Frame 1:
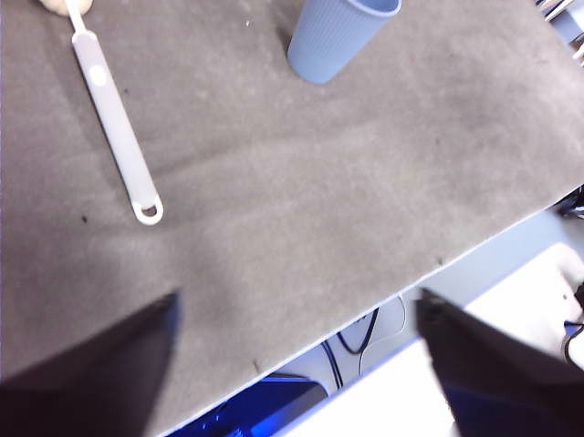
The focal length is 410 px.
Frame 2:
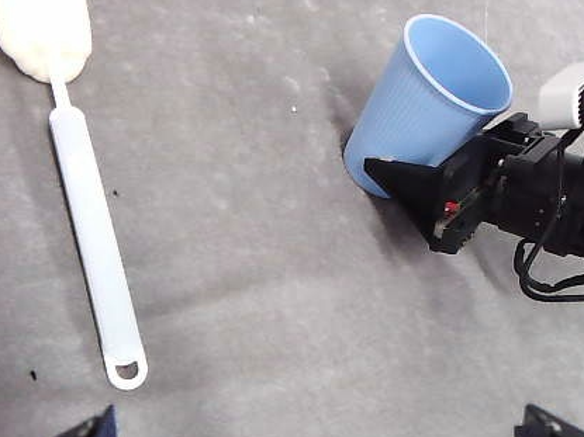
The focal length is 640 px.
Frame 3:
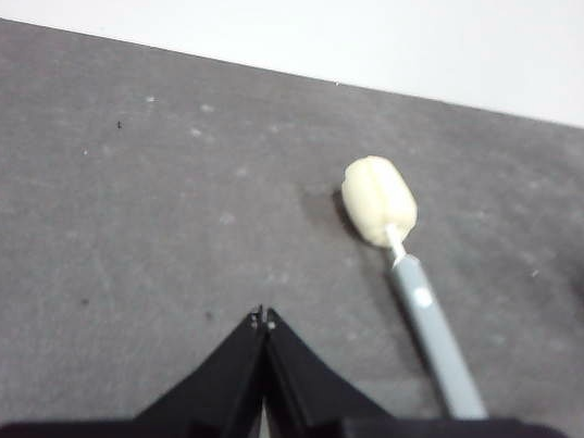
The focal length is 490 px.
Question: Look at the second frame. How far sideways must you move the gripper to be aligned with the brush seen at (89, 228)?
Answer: Roughly 11.9 centimeters left for the brush seen at (89, 228).

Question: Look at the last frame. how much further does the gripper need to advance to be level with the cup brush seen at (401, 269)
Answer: Roughly 21.0 centimeters ahead of the tips.

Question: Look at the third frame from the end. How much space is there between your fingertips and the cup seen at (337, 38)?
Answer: I'd put it at 29.5 centimeters.

